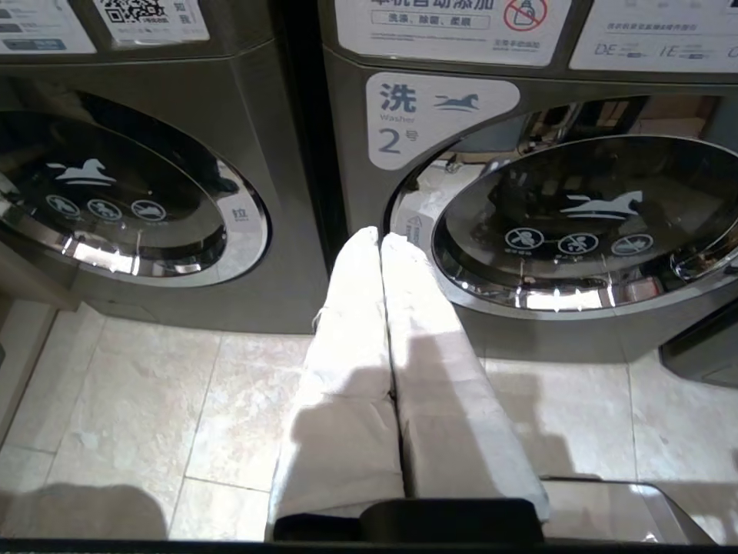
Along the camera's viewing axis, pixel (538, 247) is 76.7 cm out.
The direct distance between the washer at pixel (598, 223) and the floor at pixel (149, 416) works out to 105.8 cm.
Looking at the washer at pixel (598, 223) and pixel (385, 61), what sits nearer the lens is pixel (385, 61).
